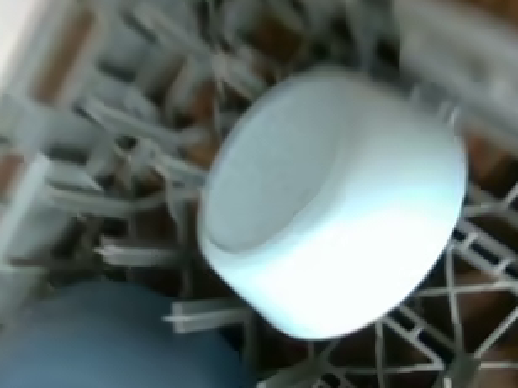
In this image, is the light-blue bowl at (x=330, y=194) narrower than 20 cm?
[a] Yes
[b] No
a
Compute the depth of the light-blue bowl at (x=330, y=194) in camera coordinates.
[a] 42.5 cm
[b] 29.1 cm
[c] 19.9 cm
c
